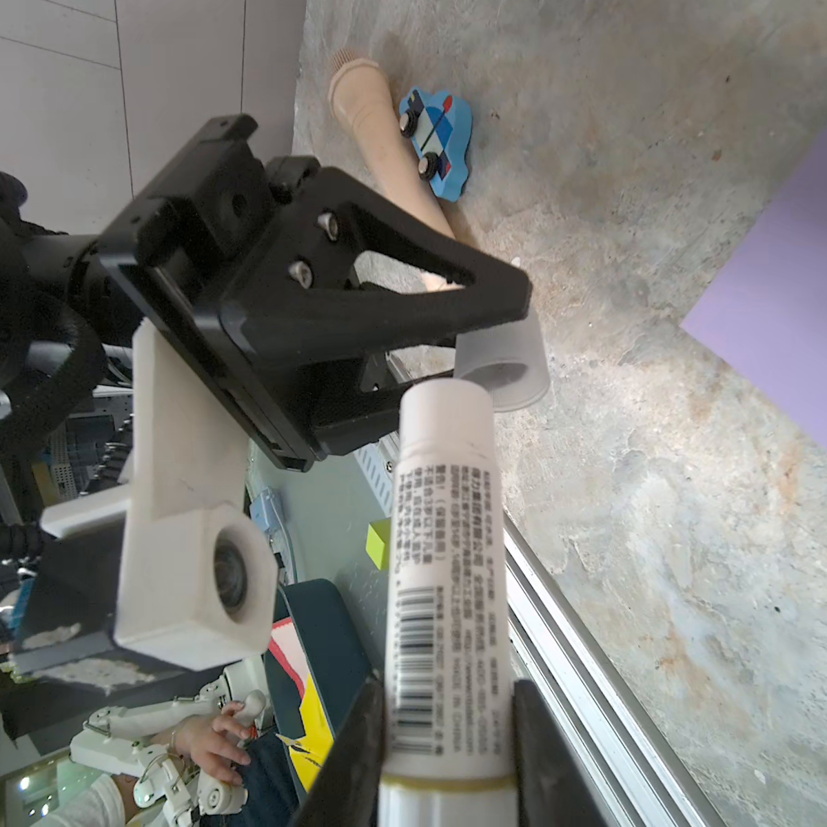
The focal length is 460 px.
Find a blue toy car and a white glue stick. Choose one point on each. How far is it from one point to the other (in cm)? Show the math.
Blue toy car: at (435, 116), depth ≈ 30.2 cm
White glue stick: at (448, 768), depth ≈ 7.4 cm
Offset across the image ≈ 24.9 cm
Depth offset = 30.2 − 7.4 = 22.8 cm
Distance = √(offset across the image² + depth offset²) = √(24.9² + 22.8²) = 33.8 cm
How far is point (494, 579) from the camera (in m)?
0.09
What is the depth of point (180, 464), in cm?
12.3
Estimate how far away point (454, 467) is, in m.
0.10
